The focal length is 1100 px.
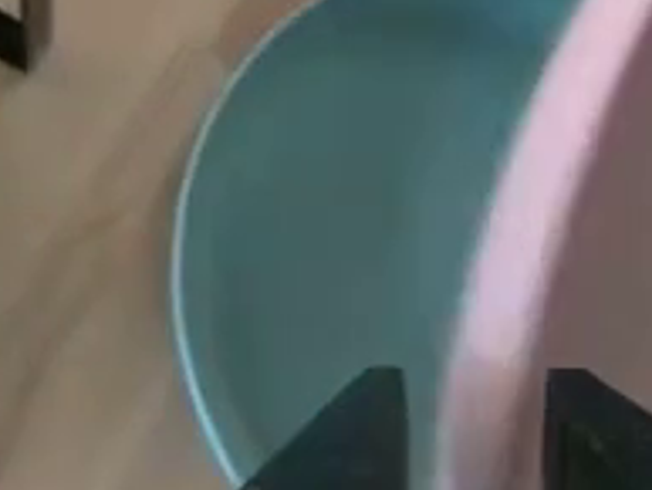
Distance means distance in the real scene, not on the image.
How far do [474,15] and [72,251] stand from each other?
0.13 metres

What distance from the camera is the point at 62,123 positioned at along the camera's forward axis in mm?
278

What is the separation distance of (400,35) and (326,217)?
0.186ft

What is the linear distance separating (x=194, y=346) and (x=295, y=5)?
107mm

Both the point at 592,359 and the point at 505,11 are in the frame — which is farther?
the point at 505,11

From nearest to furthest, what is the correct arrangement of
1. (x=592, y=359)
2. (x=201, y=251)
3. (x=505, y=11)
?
(x=592, y=359)
(x=201, y=251)
(x=505, y=11)

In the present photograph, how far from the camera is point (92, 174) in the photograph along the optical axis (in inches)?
10.88

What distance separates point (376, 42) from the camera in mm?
297

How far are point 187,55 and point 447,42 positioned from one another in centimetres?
7.3

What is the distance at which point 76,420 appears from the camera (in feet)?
0.85

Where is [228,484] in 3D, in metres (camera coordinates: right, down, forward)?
(-0.023, 0.057, 0.263)

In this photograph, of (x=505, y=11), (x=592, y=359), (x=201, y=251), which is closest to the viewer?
(x=592, y=359)

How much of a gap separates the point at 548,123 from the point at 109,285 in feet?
0.59

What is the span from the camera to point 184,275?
0.26 meters

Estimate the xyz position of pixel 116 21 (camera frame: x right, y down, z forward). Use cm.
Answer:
(-5.4, -5.9, 29.0)

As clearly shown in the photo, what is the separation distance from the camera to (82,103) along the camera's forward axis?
28.1 cm

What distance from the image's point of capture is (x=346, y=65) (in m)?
0.29

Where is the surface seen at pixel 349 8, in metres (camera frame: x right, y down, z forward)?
(0.007, -0.063, 0.291)

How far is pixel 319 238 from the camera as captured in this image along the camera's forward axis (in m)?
0.28

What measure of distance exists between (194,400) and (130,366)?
0.03 m

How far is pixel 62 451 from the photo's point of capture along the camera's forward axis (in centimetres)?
25.6

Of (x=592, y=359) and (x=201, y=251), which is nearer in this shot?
(x=592, y=359)
